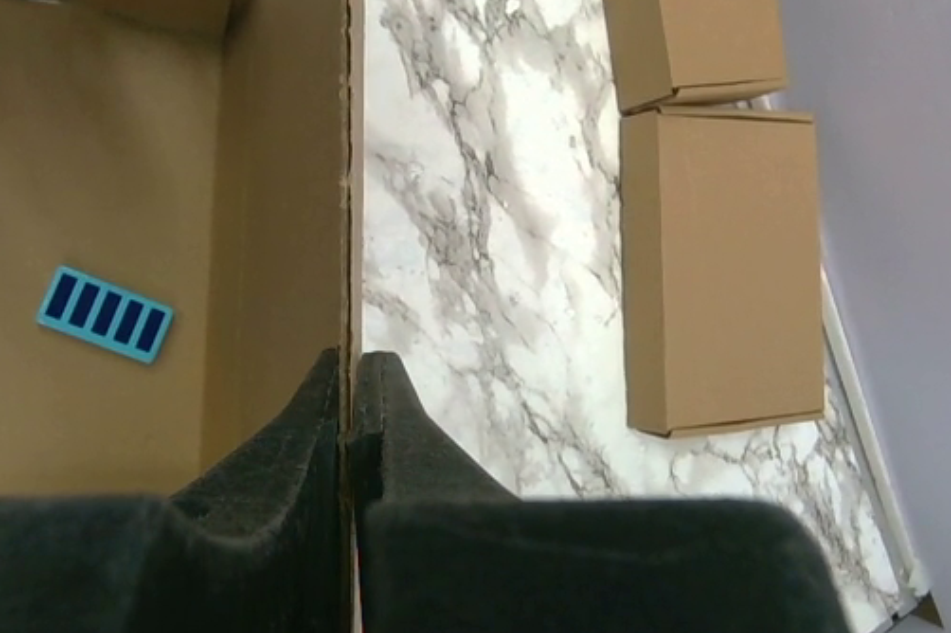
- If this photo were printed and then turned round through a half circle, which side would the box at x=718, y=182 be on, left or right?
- Left
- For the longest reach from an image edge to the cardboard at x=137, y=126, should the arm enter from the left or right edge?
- Right
